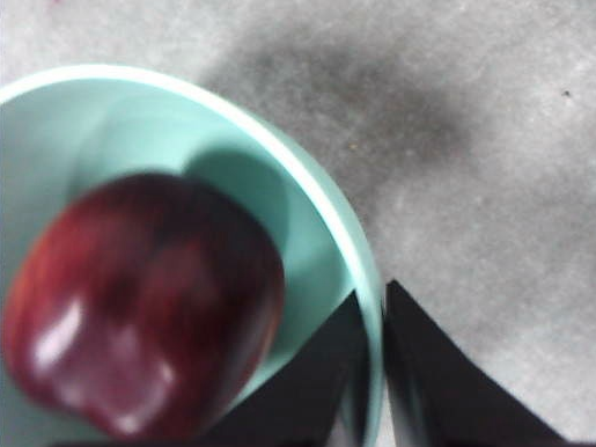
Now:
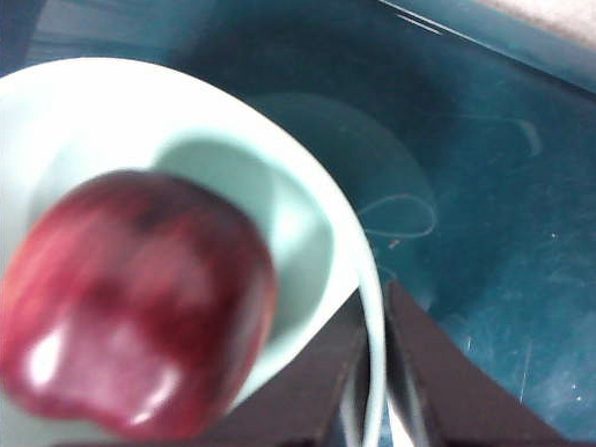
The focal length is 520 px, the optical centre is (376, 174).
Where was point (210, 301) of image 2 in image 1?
moved
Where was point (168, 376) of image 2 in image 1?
moved
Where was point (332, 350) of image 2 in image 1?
on the gripper
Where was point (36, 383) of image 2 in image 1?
moved
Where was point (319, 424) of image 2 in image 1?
on the gripper
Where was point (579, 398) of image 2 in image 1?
out of view
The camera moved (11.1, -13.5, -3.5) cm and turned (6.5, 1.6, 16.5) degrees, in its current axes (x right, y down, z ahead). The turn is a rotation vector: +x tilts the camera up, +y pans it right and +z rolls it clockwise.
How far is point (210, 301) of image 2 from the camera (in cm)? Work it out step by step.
Same point in image 1: it moved, so can't triangulate
Depth by eye ≈ 11.4 cm
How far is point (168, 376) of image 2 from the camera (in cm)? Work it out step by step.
Same point in image 1: it moved, so can't triangulate
Depth by eye ≈ 10.7 cm
